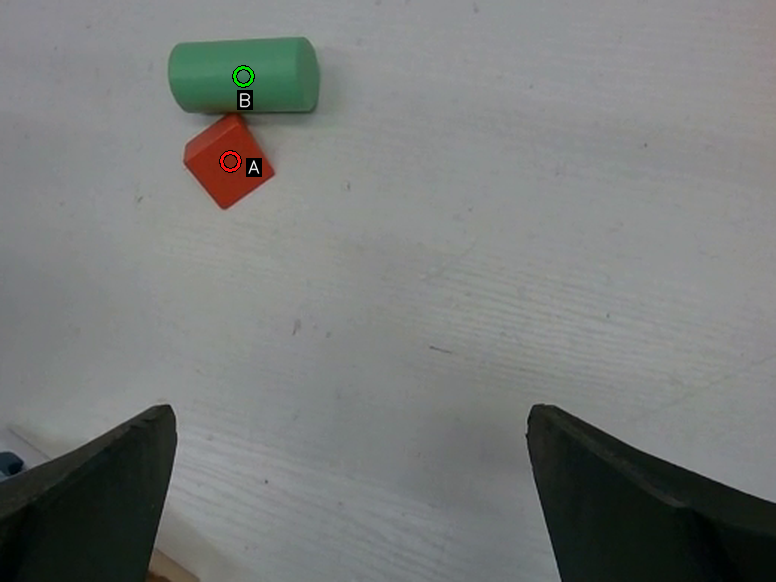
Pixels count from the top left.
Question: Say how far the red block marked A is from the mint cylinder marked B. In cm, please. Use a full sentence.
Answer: A string stretched from the red block marked A to the mint cylinder marked B would measure 3.4 centimetres.

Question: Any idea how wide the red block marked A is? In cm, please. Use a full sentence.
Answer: The real width of the red block marked A is roughly 3.0 centimetres.

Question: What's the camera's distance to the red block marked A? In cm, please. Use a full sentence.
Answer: The estimated depth of the red block marked A from the camera is 24.9 centimetres.

